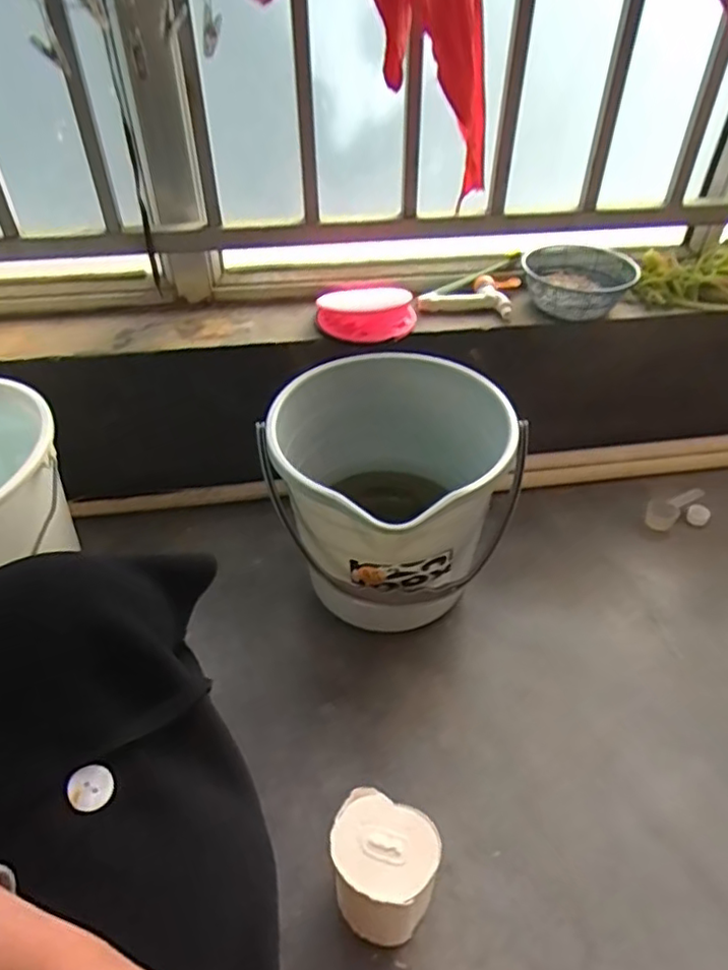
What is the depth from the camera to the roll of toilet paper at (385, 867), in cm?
59.1
